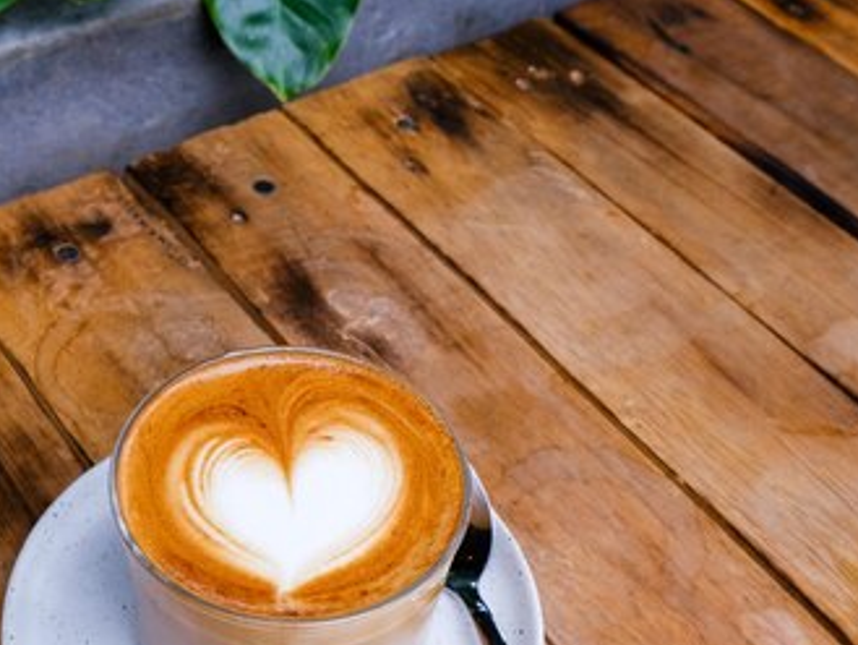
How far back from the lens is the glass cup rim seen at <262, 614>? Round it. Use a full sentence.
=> The estimated depth of the glass cup rim seen at <262, 614> from the camera is 53 cm.
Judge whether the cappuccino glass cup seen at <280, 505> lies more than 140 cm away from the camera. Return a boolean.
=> False
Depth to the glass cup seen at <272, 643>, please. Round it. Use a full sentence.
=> Relative to the camera, the glass cup seen at <272, 643> sits at a depth of 53 cm.
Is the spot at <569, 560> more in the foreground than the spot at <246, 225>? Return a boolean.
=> True
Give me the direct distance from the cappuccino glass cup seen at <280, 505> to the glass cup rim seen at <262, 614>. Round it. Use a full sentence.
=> The distance separating the cappuccino glass cup seen at <280, 505> and the glass cup rim seen at <262, 614> is roughly 4 cm.
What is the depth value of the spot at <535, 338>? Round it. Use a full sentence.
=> The camera sees the spot at <535, 338> at a depth of 71 cm.
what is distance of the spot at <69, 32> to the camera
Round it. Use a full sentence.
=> In camera coordinates, the spot at <69, 32> has a depth of 81 cm.
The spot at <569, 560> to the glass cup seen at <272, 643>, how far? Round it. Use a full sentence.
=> Between the spot at <569, 560> and the glass cup seen at <272, 643>, the distance is 13 cm.
